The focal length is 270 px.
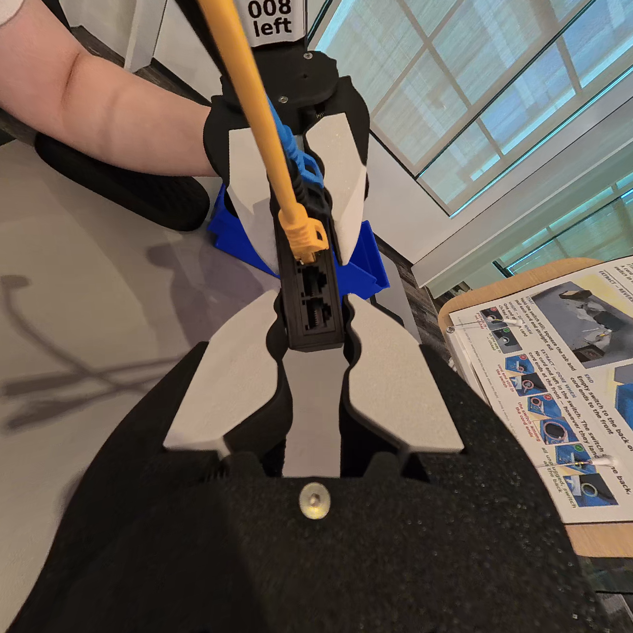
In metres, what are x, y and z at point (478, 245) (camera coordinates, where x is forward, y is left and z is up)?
(3.014, -1.843, 0.806)

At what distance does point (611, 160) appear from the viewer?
252.9cm

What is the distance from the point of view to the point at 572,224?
3398 millimetres

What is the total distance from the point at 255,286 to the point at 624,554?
18.83 inches

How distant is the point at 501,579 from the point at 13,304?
0.323m

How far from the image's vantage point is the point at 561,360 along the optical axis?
1.114 ft

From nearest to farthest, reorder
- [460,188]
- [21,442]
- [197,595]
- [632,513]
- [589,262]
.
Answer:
[197,595] → [21,442] → [632,513] → [589,262] → [460,188]

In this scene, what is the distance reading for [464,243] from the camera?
3.180 m

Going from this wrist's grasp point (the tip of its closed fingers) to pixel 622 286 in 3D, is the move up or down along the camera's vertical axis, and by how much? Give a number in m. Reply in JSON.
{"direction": "up", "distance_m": 0.028}

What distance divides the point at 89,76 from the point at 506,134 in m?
3.520

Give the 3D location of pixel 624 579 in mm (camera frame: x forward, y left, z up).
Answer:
(2411, -2796, -2386)

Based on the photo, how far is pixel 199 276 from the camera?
13.50 inches

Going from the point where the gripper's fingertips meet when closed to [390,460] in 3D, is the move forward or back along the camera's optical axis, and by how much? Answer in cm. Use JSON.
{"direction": "back", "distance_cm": 8.4}

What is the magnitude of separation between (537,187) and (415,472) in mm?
3734

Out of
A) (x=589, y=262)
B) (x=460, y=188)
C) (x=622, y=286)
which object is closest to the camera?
(x=622, y=286)

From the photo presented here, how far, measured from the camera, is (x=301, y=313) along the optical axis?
4.27 inches

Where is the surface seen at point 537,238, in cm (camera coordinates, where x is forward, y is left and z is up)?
(355.1, -295.6, 104.3)

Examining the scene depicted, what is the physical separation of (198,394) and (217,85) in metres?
2.993

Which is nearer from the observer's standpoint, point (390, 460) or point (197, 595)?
point (197, 595)

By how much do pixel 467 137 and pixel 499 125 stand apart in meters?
0.285

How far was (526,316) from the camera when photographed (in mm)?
390

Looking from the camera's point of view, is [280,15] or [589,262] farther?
[589,262]

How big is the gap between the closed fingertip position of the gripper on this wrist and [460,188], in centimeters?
358.3

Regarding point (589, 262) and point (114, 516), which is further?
point (589, 262)

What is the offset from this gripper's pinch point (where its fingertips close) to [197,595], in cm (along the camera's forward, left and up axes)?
(-10.4, 1.7, -5.0)

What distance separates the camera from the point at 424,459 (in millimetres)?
60

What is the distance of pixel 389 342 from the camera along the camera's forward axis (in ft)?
0.306
